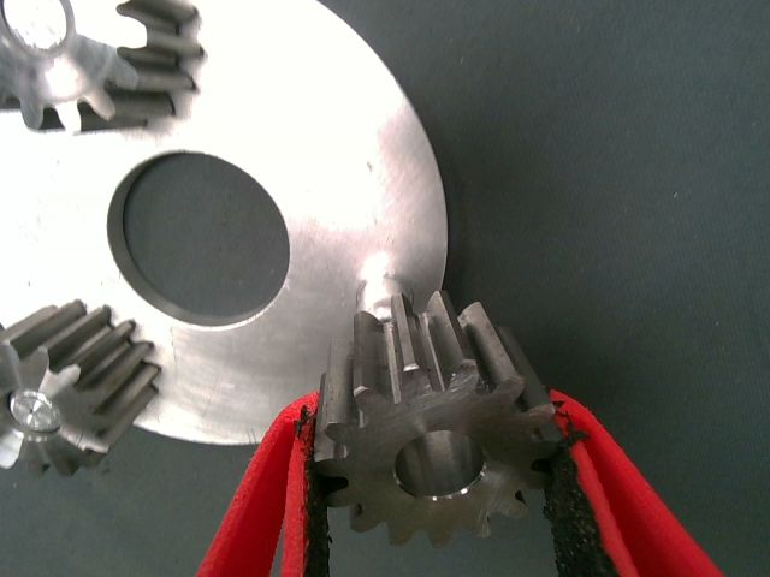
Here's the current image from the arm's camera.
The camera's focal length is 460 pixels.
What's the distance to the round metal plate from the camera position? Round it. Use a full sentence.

The estimated depth of the round metal plate from the camera is 5 inches.

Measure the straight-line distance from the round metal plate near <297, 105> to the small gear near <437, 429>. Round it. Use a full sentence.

A string stretched from the round metal plate near <297, 105> to the small gear near <437, 429> would measure 3 inches.

